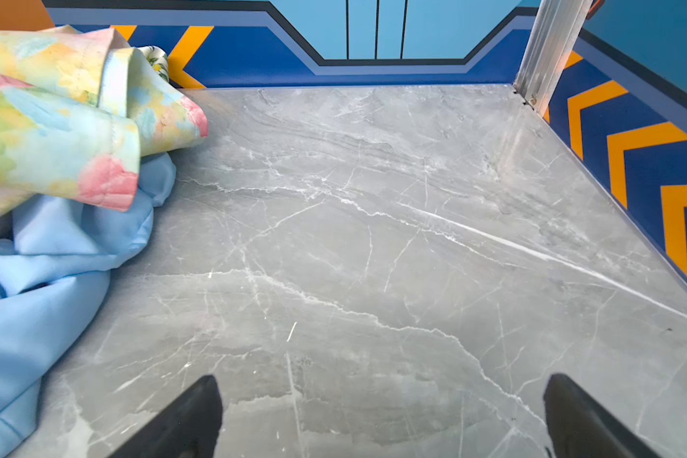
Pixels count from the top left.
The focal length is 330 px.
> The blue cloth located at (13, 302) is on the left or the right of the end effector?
Left for the blue cloth located at (13, 302).
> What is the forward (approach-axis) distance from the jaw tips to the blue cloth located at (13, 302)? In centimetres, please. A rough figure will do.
It's 6 cm.
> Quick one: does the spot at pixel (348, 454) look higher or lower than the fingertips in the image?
In the image, the spot at pixel (348, 454) appears lower than the fingertips.
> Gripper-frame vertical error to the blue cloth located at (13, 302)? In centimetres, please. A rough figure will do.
For the arm to point straight at the blue cloth located at (13, 302), its up/down shift in the tool frame is 2 cm down.
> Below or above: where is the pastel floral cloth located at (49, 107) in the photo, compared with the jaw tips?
The pastel floral cloth located at (49, 107) appears above the jaw tips in the photo.
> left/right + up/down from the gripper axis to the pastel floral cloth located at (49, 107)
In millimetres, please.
It's 154 mm to the left and 55 mm up.
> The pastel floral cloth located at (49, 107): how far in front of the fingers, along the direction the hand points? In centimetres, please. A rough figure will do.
10 cm or so.
